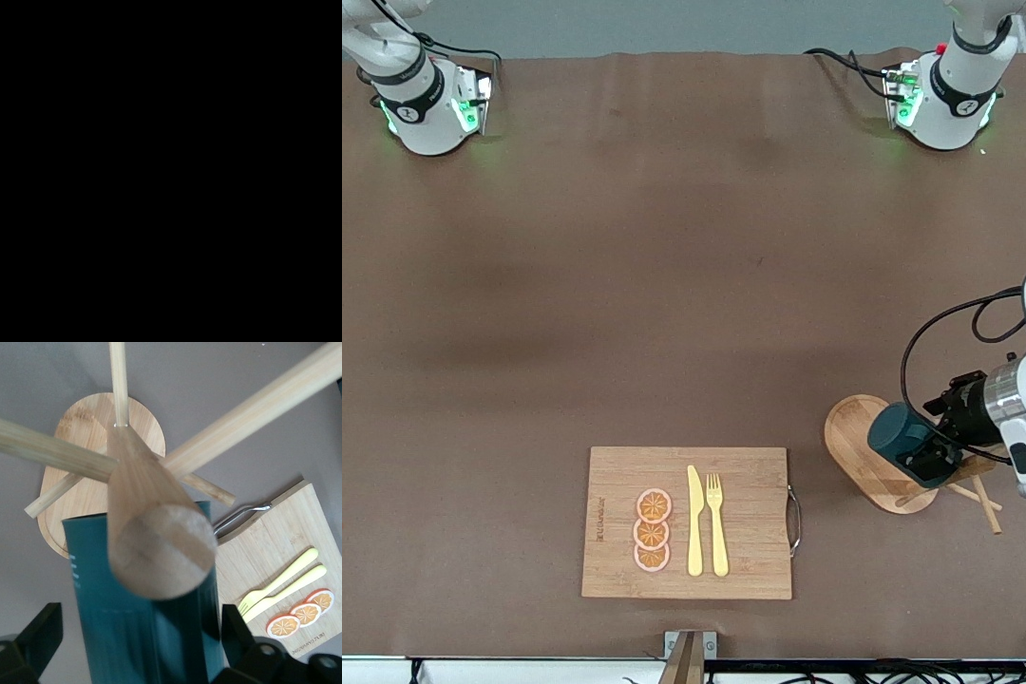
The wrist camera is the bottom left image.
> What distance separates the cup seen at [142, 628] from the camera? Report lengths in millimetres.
102 mm
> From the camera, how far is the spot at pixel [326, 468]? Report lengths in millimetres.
403 mm
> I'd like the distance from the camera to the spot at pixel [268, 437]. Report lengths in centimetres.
36.7 cm
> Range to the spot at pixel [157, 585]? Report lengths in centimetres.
6.2 cm
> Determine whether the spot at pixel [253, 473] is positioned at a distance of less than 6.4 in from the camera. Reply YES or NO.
NO
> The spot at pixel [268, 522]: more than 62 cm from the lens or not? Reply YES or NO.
NO
